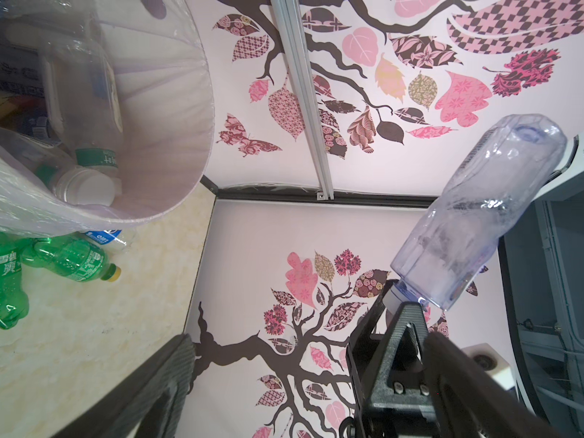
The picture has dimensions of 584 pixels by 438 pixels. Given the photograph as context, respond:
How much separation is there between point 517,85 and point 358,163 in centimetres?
35.9

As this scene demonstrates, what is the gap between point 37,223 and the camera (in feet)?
0.68

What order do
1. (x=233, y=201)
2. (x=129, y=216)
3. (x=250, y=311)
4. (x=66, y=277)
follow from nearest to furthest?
(x=129, y=216)
(x=66, y=277)
(x=250, y=311)
(x=233, y=201)

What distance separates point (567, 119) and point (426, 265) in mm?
508

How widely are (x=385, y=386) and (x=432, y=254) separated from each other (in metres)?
0.10

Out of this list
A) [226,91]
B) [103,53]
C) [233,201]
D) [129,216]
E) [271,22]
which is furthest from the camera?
[233,201]

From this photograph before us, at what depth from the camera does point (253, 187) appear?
3.161 feet

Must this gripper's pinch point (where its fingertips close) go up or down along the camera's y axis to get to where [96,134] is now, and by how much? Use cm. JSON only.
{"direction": "up", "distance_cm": 14.0}

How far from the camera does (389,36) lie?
34.9 cm

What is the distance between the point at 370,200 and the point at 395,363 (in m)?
0.68

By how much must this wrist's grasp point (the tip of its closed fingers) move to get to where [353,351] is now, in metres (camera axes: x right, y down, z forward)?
(0.057, 0.076, 0.149)

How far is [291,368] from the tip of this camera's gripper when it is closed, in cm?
75.0

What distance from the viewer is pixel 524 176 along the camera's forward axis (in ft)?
0.55

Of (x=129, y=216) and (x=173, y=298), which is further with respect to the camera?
(x=173, y=298)

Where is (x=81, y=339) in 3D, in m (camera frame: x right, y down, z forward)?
(-0.404, 0.216, 0.505)

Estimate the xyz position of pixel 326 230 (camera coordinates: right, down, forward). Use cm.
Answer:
(12.5, 3.7, 85.1)

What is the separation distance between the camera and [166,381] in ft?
0.28

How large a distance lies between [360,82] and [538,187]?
34.4cm

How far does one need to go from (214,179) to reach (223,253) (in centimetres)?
26.9

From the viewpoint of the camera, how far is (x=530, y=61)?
0.34 m

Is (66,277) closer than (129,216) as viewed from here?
No

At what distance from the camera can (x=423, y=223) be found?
0.667ft

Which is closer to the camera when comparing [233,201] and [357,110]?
[357,110]

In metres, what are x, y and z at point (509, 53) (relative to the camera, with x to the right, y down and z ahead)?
(0.323, -0.230, 0.334)

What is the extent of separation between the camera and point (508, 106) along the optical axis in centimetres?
41.7

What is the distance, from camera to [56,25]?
0.28m

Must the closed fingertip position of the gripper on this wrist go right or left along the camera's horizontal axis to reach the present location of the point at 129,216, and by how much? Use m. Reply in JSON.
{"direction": "left", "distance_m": 0.160}
